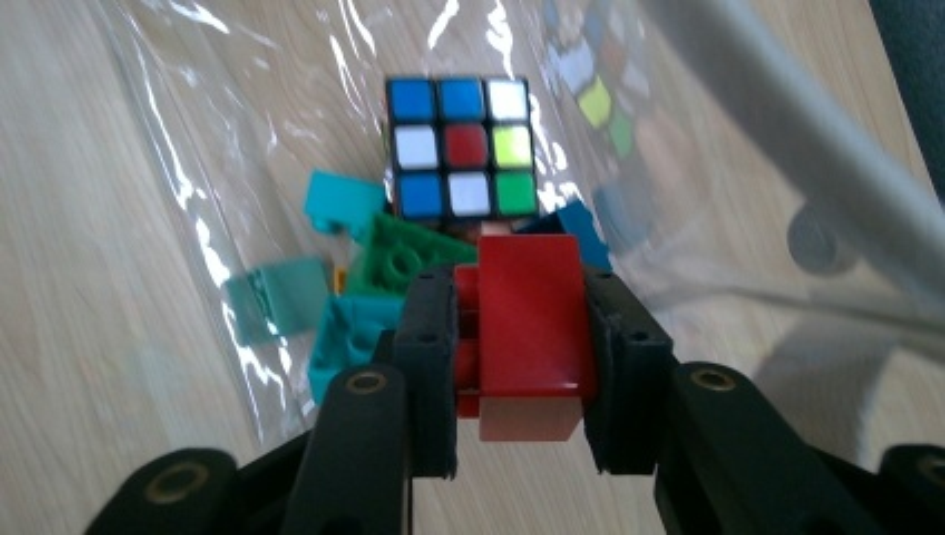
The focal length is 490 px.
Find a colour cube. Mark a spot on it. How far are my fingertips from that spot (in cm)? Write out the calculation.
Where the fingertips would meet: at (510, 296), depth ≈ 11.2 cm
Colour cube: at (460, 128), depth ≈ 18.5 cm
Forward = object depth − fingertip depth = 18.5 − 11.2 = 7.3 cm
Right of the fingertips ≈ -1.3 cm
Down from the fingertips ≈ -6.0 cm
Total distance = √(forward² + right² + down²) = √(7.3² + (-1.3)² + (-6.0)²) = 9.5 cm
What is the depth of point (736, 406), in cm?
6.2
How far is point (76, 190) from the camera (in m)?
0.212
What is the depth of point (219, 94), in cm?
22.4
